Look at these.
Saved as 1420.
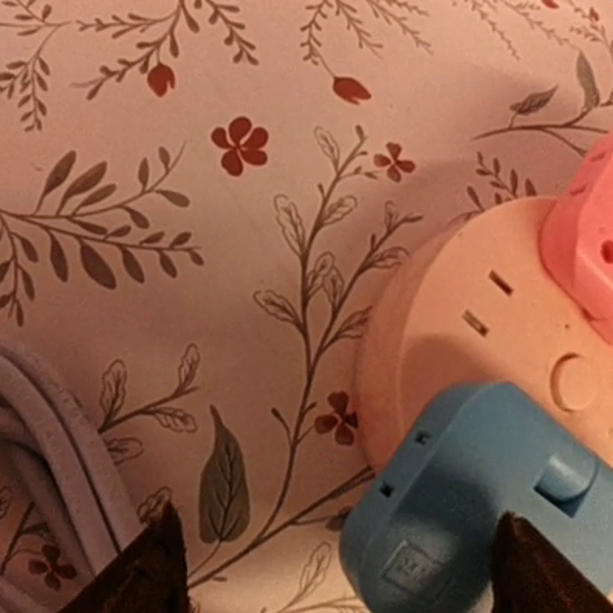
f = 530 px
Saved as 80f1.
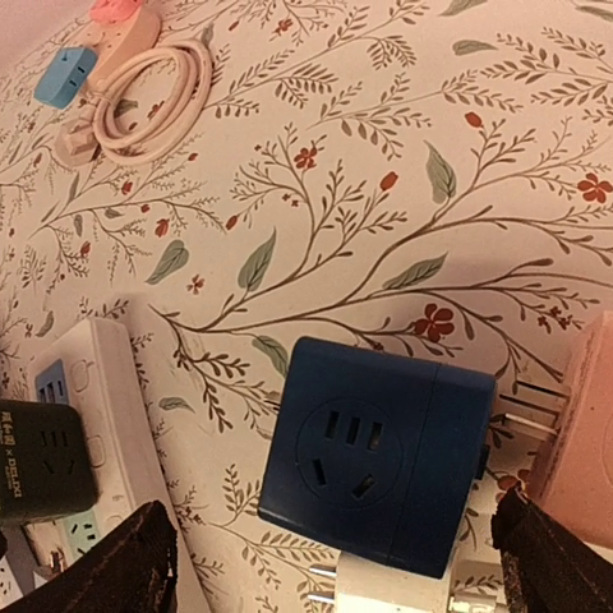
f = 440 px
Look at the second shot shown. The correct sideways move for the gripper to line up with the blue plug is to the left.
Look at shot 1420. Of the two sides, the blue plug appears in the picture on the right.
